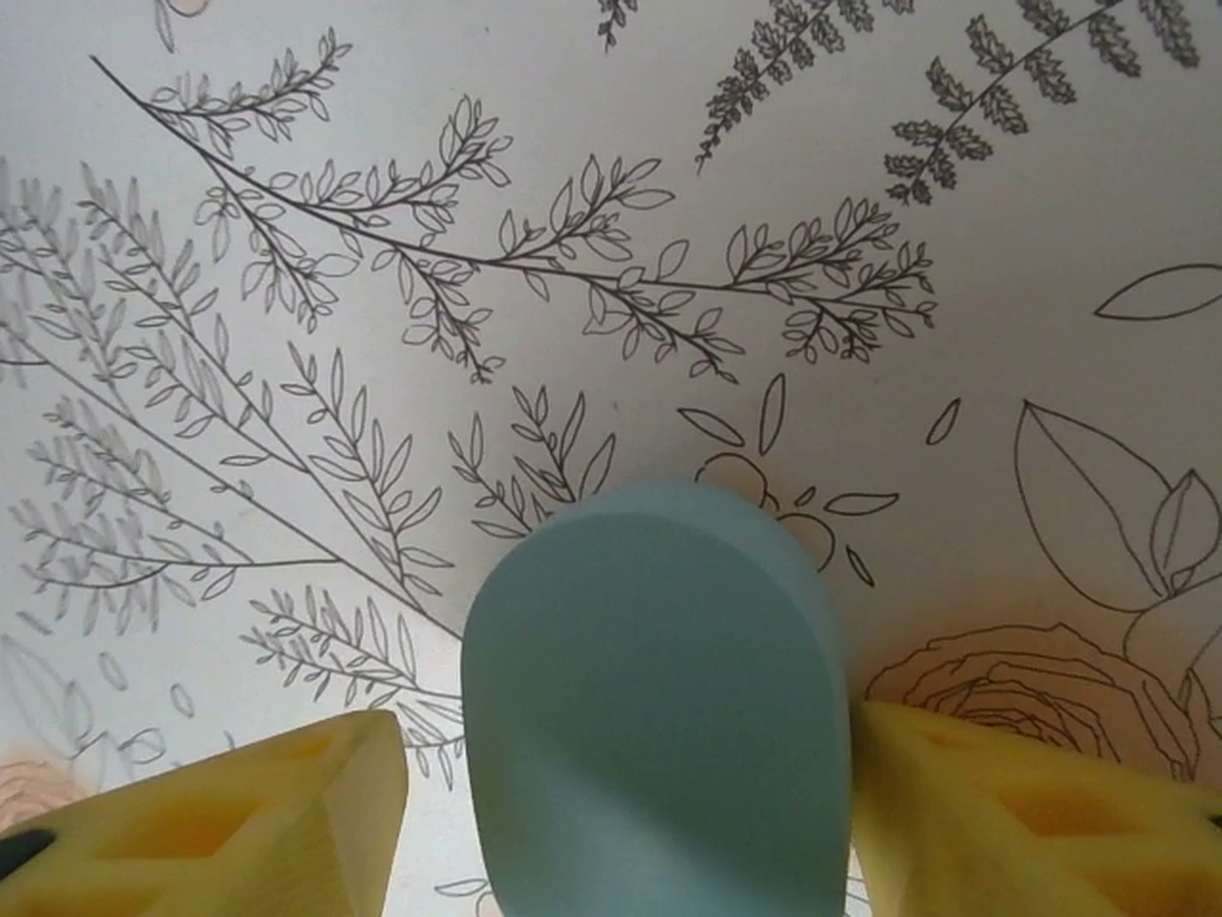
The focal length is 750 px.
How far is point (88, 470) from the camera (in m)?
0.124
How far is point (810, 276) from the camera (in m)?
0.085
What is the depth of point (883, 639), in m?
0.090
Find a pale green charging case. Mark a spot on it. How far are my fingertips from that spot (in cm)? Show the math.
Where the fingertips would meet: pixel (626, 742), depth ≈ 9.3 cm
Pale green charging case: pixel (655, 702), depth ≈ 7.8 cm
Ahead = object depth - fingertip depth = 7.8 - 9.3 = -1.5 cm
Right of the fingertips ≈ 0.3 cm
Down from the fingertips ≈ -1.0 cm
Distance = √(ahead² + right² + down²) = √((-1.5)² + 0.3² + (-1.0)²) = 1.8 cm
